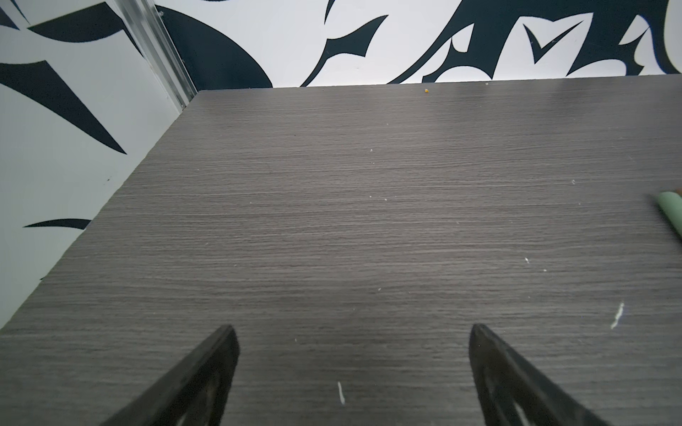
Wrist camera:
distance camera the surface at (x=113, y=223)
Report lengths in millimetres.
229 millimetres
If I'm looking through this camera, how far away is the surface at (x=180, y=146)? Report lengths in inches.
12.0 inches
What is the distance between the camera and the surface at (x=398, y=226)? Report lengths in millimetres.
211 millimetres
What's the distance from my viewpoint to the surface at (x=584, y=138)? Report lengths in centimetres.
27.7 centimetres
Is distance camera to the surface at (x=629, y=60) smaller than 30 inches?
yep
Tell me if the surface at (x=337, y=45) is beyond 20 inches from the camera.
nope
